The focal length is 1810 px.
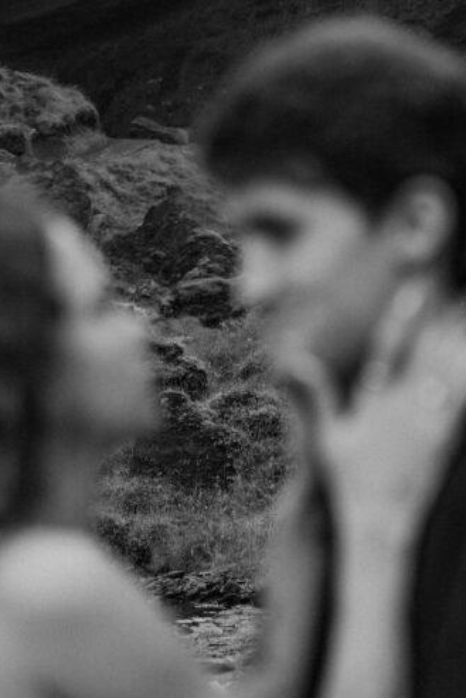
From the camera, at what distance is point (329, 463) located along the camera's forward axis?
6.18 feet

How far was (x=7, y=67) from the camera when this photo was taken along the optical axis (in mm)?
50797

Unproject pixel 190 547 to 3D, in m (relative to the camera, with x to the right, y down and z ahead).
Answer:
(-0.36, 1.67, 15.31)

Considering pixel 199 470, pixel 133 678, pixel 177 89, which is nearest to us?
pixel 133 678

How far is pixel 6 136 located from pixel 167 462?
81.0 ft

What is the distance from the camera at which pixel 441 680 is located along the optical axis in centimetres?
180

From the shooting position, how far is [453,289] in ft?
6.45

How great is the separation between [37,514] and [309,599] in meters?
0.36

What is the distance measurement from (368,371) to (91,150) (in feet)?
139

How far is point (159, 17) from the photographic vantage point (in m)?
52.2

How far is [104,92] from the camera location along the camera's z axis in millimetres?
52227

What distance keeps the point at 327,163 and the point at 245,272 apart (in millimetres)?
188

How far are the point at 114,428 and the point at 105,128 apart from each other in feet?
164

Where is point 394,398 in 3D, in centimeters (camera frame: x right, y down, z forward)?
(17, 5, 188)

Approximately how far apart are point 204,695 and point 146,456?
1645 cm

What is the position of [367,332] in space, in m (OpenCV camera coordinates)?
(0.14, -0.02, 1.92)

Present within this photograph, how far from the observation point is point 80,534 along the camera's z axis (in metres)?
1.80

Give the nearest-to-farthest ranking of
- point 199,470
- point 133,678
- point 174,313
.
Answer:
point 133,678, point 199,470, point 174,313

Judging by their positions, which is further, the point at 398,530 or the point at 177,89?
the point at 177,89

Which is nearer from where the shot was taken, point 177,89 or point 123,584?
point 123,584

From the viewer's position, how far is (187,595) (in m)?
14.1

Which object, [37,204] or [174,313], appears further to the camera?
[174,313]

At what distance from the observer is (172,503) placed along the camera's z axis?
17.2 metres
